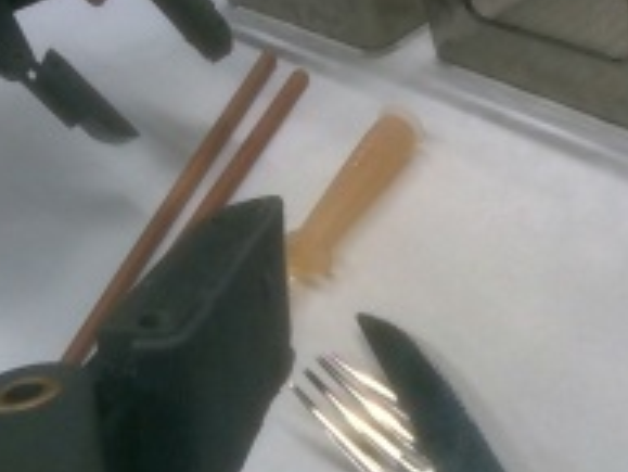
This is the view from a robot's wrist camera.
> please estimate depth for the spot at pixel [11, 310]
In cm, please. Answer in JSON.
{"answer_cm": 29}
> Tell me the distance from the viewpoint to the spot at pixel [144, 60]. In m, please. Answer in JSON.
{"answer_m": 0.42}
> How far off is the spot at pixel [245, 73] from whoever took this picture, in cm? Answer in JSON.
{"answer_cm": 38}
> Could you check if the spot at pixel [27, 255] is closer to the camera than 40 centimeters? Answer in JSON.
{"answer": true}
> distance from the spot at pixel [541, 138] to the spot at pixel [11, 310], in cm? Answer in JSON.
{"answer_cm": 21}
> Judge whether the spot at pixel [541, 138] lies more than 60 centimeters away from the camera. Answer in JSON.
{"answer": false}
